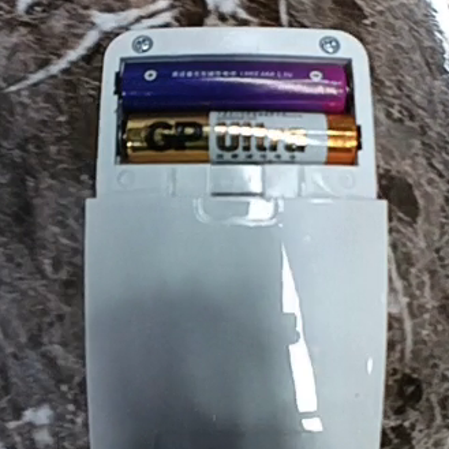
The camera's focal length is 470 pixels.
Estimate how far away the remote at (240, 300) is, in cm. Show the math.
Actual size ~ 5.3 cm
Endpoints: (85, 300), (386, 300)
Apparent size = 386 - 85 = 301 px
Distance from the camera = focal length * actual size / apparent size = 470 * 5.3 / 301 = 8.3 cm
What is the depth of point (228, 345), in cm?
7.9
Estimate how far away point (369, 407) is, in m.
0.078
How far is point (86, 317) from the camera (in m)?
0.081
